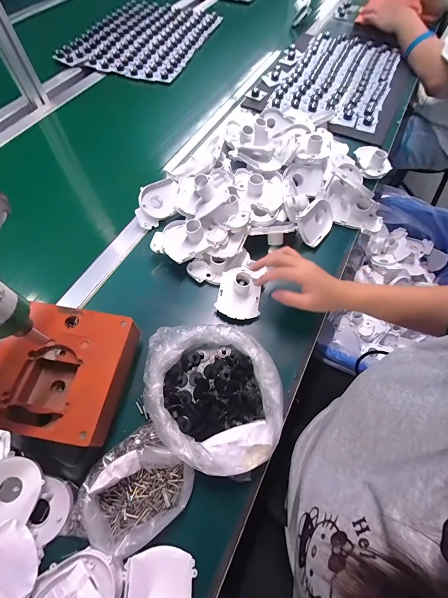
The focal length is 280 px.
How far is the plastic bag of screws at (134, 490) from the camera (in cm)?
31.3
